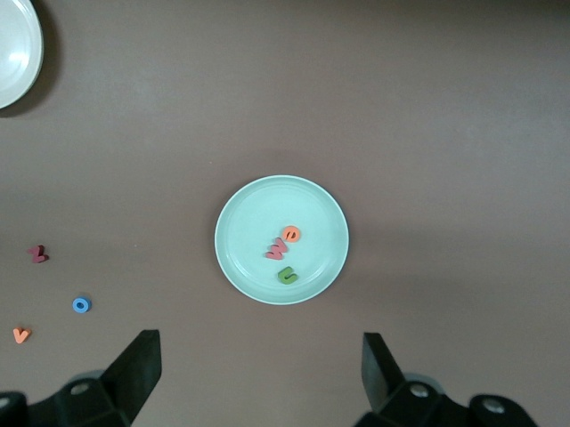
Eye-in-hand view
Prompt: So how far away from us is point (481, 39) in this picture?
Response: About 19.3 in.

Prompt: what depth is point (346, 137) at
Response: That's 20.1 in.

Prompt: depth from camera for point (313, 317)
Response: 22.1 in.

